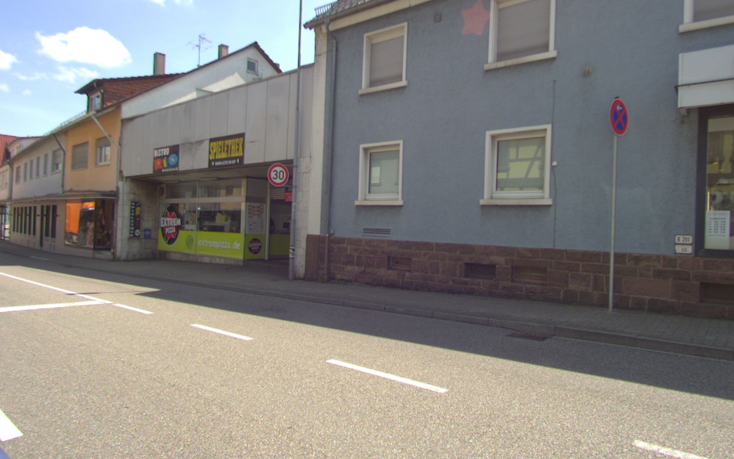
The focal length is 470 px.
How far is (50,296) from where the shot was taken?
32.7 ft

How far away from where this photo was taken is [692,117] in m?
7.39

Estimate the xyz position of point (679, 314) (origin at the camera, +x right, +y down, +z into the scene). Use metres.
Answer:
(4.89, 1.29, 7.41)

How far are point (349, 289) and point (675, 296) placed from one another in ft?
20.4

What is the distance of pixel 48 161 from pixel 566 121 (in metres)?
31.4

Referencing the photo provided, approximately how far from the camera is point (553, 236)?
343 inches

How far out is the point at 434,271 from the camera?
10.2 m

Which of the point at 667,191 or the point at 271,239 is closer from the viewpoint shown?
the point at 667,191

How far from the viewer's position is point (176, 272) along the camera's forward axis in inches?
610

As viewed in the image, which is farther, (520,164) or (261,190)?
(261,190)

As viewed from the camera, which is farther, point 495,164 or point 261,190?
point 261,190

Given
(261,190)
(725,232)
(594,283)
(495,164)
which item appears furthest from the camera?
(261,190)

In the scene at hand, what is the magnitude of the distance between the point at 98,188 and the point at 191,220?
21.3 feet

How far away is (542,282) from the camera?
899 cm

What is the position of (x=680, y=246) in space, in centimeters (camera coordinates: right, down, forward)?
(498, 26, 751)

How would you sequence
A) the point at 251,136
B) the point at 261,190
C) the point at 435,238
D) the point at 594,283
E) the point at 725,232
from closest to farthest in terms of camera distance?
the point at 725,232, the point at 594,283, the point at 435,238, the point at 251,136, the point at 261,190

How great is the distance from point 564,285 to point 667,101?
339 centimetres

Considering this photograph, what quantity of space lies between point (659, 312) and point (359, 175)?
6790 mm

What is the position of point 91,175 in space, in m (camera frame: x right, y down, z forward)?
(-13.73, -2.63, 23.02)

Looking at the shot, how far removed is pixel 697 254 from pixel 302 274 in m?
8.76

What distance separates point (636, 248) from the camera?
25.9 feet

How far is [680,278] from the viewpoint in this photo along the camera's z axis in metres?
7.46

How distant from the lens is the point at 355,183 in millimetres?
11666
